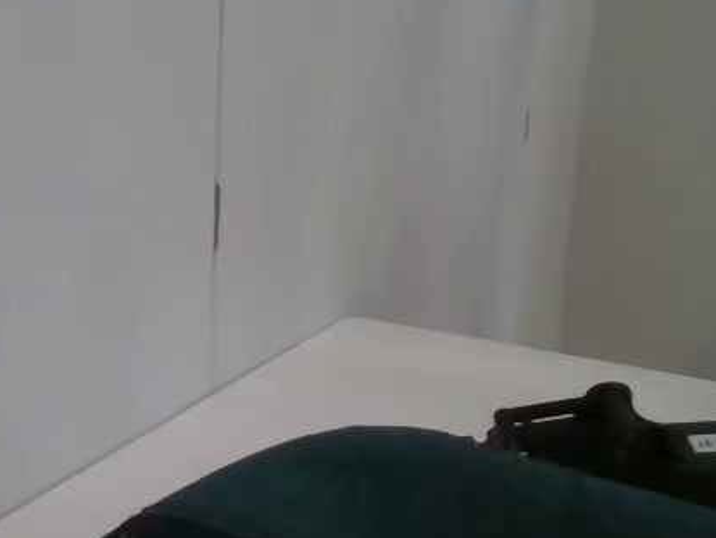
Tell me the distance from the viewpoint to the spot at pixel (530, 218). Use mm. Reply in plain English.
From where the picture was taken, the spot at pixel (530, 218) is about 1389 millimeters away.
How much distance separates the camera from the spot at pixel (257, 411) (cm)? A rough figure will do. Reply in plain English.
From the viewpoint of this photo, the spot at pixel (257, 411) is 67 centimeters away.
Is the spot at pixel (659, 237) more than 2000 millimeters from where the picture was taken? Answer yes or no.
No.
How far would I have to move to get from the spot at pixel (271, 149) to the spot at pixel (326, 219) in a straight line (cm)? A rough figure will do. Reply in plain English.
In the real scene, the spot at pixel (271, 149) and the spot at pixel (326, 219) are separated by 11 centimeters, point to point.
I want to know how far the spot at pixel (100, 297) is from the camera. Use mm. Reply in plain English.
From where the picture was taken, the spot at pixel (100, 297) is about 553 millimeters away.
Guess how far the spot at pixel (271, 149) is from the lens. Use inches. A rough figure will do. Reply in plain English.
From the lens, the spot at pixel (271, 149) is about 28 inches away.
